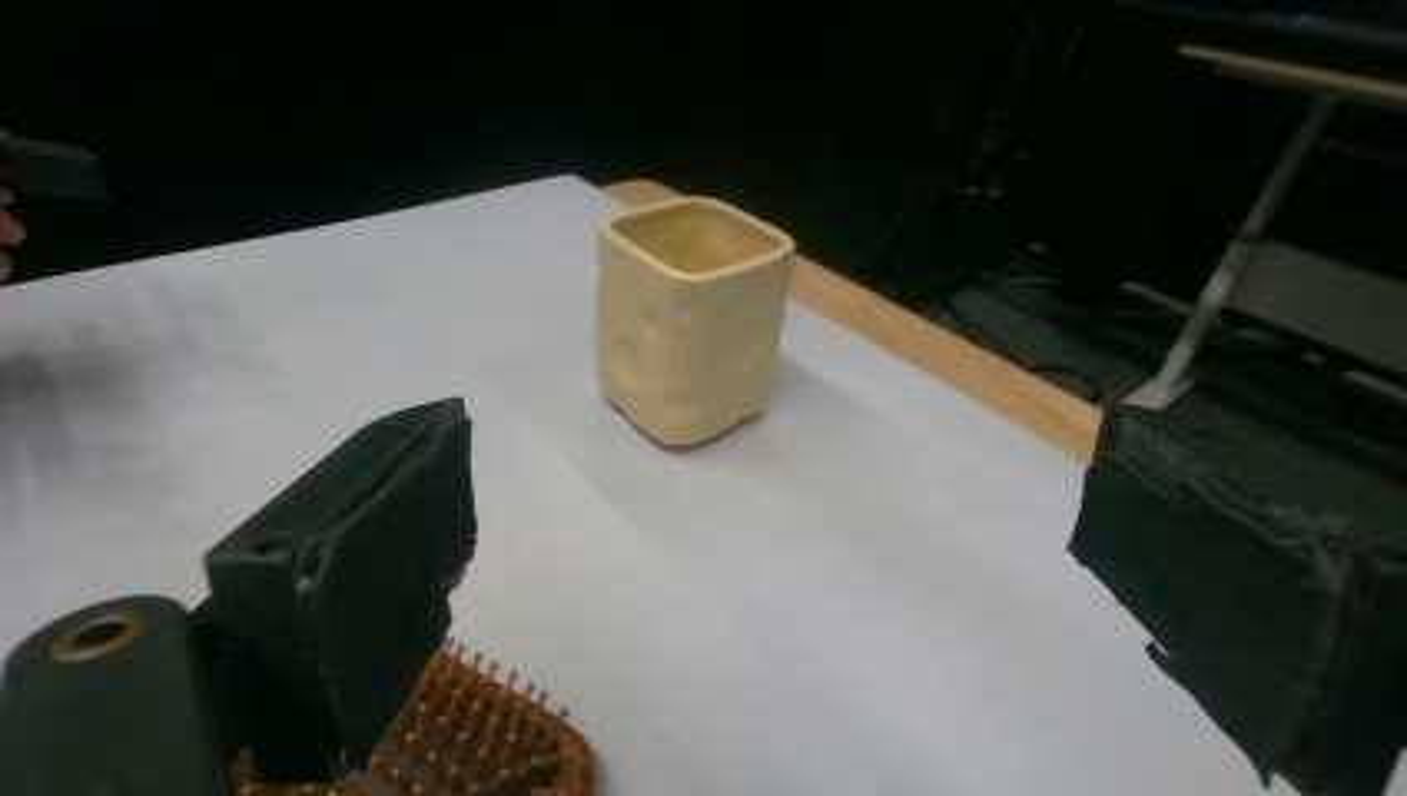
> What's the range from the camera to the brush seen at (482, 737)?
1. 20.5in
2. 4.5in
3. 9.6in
3
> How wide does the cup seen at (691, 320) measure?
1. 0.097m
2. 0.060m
1
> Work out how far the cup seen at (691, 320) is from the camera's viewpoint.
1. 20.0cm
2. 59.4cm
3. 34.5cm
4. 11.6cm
3
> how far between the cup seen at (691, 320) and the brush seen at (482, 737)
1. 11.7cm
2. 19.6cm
2
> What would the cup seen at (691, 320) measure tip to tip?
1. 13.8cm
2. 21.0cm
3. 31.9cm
1
